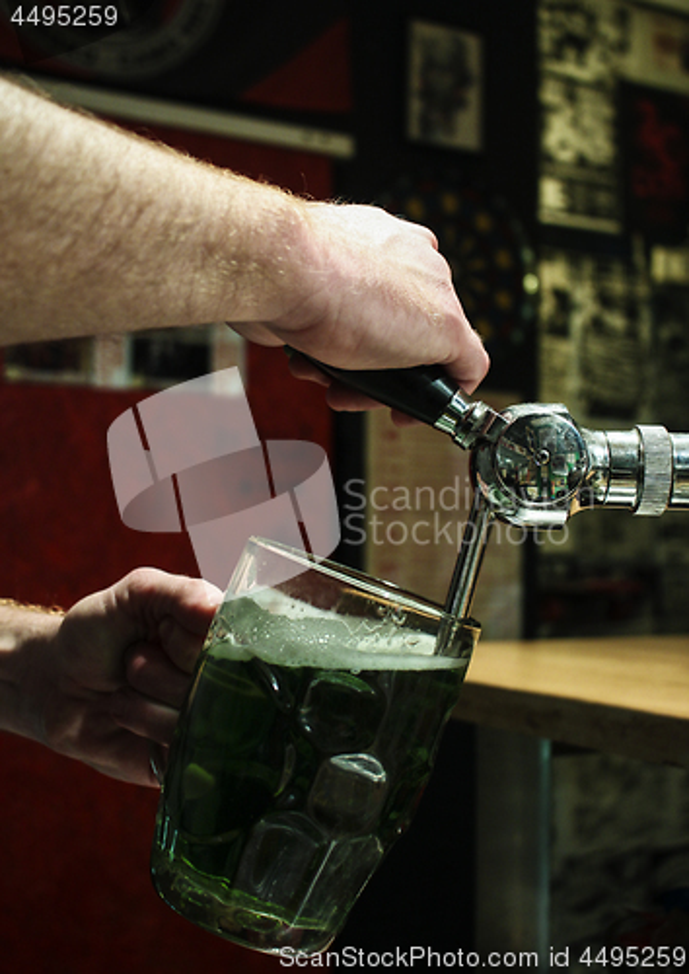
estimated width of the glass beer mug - 3.6 in
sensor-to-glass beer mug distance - 20.3 in
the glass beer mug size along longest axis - 5.6 in
